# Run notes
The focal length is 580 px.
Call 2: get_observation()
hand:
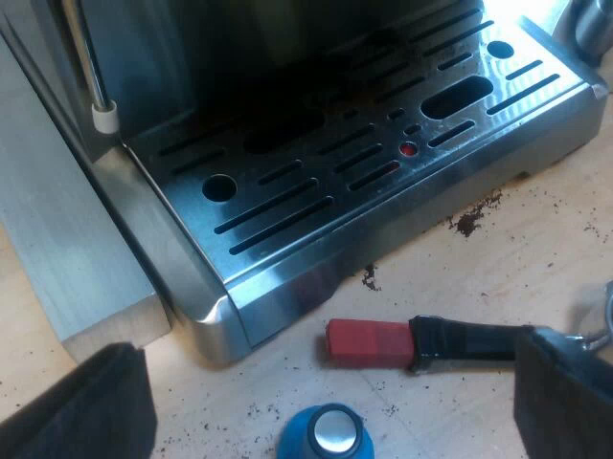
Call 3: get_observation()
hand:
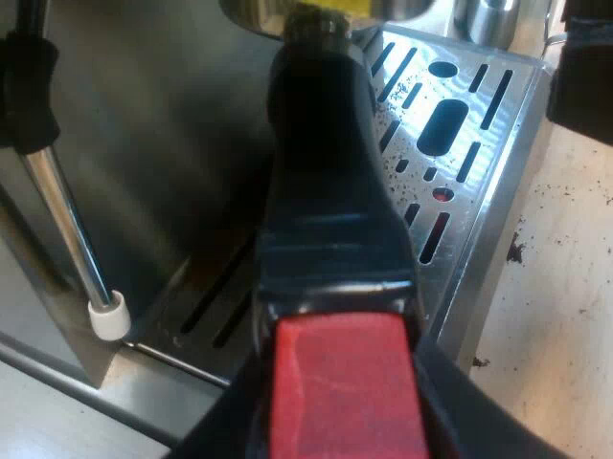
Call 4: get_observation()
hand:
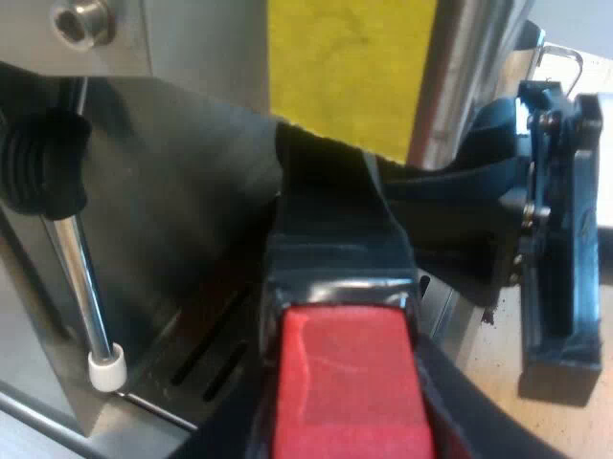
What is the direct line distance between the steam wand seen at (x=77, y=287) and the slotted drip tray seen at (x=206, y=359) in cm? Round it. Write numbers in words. nine centimetres
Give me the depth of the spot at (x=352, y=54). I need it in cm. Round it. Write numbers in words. nine centimetres
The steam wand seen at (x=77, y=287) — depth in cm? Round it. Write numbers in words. nineteen centimetres
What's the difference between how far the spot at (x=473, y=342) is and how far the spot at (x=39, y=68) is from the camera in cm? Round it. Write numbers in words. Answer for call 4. twenty-four centimetres
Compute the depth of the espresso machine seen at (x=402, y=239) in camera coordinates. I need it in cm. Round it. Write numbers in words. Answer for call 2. thirty-six centimetres
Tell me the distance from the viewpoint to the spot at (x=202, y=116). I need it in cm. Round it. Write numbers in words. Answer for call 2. thirty-five centimetres
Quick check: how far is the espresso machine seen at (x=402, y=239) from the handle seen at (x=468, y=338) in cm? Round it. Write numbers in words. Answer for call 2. seven centimetres
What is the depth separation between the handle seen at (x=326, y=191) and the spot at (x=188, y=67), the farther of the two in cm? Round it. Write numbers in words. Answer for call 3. eleven centimetres
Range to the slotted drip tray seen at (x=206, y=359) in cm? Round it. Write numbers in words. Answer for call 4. twenty-seven centimetres
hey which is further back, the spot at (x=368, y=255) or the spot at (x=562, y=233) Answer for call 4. the spot at (x=562, y=233)
